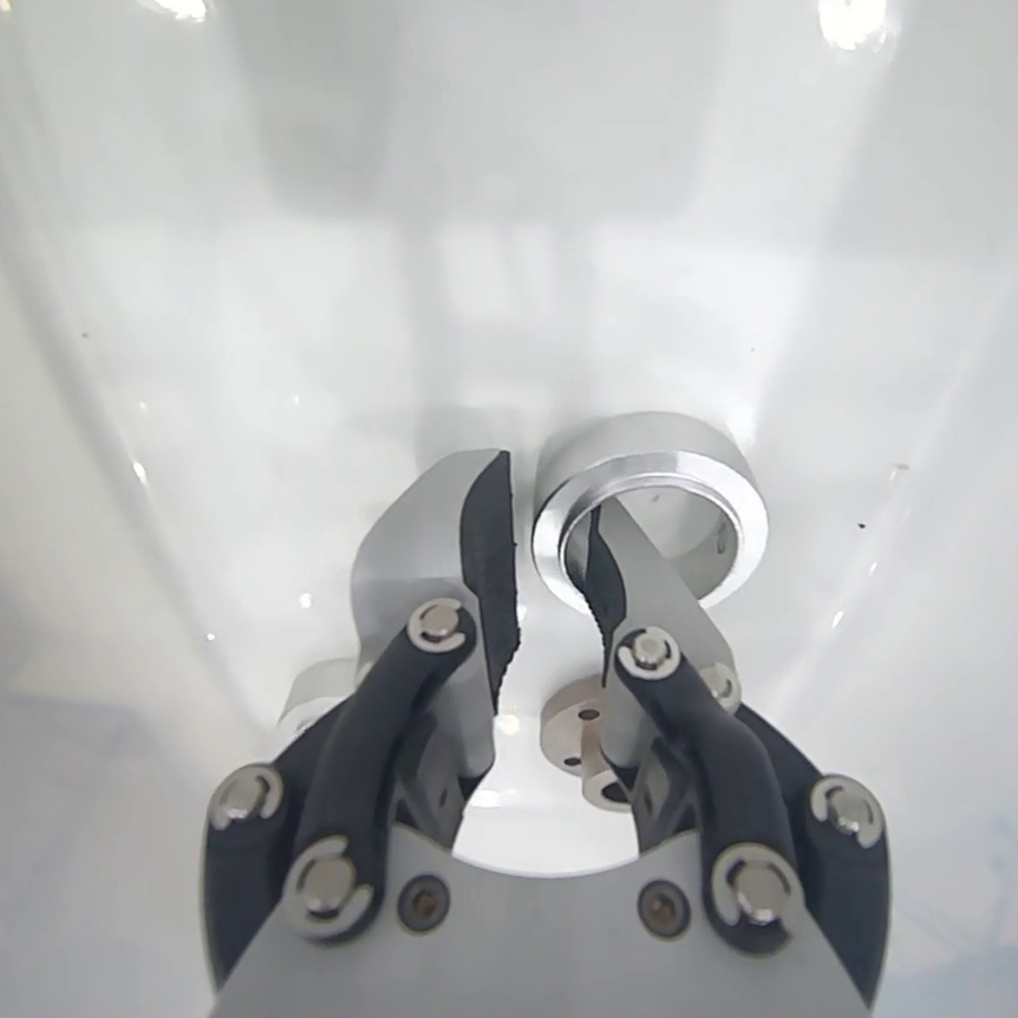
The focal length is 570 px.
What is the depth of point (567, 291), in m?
0.097
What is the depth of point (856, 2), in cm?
7.2
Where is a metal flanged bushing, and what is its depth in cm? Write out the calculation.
Pixel: (679, 475)
Opposite edges: (536, 516), (764, 505)
Apparent size = sqrt((764 - 536)^2 + (516 - 505)^2) = 228 px
Physical size ≈ 4.6 cm
Depth = focal length * physical size / apparent size = 570 * 4.6 / 228 = 11.5 cm
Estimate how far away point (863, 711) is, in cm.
17.9
